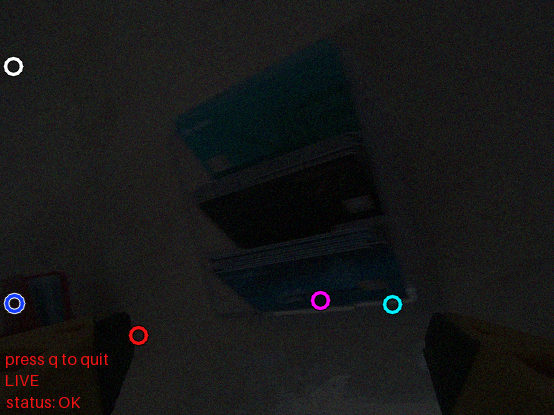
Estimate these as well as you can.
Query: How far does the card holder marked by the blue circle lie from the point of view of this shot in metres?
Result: 0.254 m
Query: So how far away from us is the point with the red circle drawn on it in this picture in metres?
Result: 0.287 m
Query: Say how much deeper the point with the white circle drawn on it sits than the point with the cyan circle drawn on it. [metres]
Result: 0.289 m
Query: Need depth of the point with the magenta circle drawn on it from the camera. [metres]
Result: 0.170 m
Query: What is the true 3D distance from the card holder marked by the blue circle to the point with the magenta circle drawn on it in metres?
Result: 0.236 m
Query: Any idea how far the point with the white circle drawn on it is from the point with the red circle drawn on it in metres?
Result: 0.422 m
